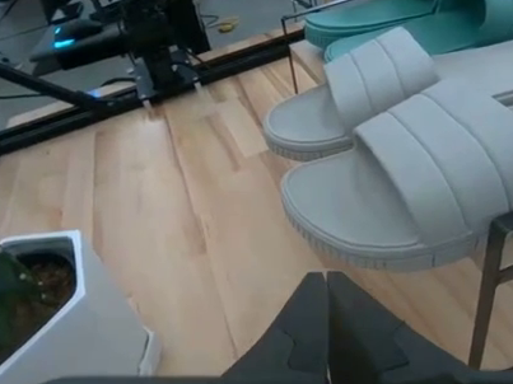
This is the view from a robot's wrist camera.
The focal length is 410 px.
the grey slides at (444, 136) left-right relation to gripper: right
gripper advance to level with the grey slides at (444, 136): 0.12 m
